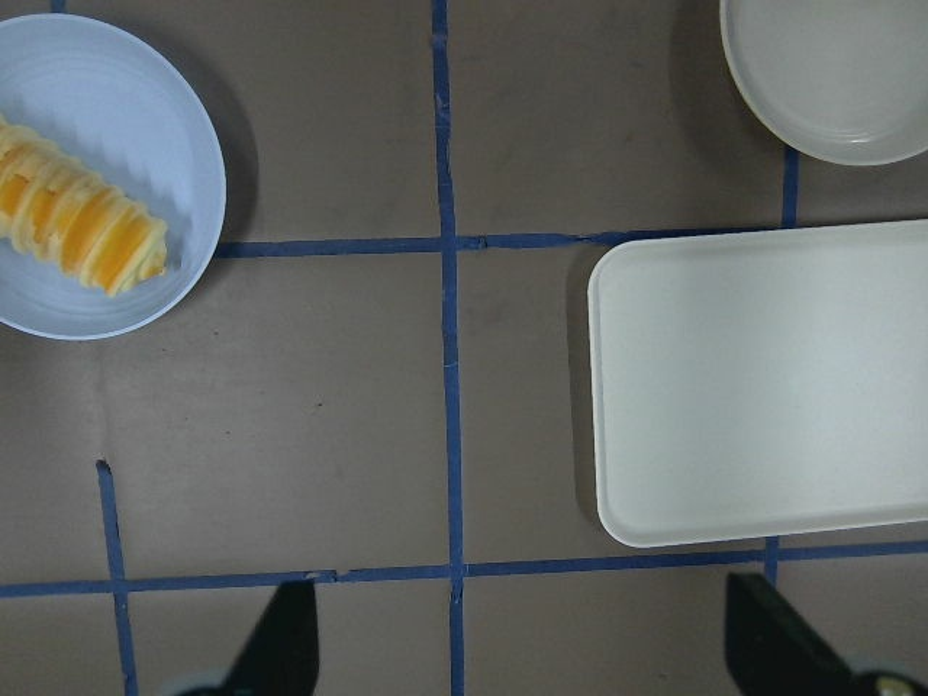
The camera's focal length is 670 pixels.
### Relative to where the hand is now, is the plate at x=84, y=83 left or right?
Left, that's it.

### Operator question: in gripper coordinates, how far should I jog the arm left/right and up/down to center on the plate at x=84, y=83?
Shift 0.26 metres left and 0.20 metres up.

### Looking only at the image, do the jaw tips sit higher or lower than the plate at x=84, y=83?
In the image, the jaw tips appear lower than the plate at x=84, y=83.

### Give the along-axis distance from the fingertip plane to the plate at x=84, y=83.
The plate at x=84, y=83 is 0.29 metres ahead.

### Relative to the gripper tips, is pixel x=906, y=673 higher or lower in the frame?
In the frame, pixel x=906, y=673 appears lower than the gripper tips.

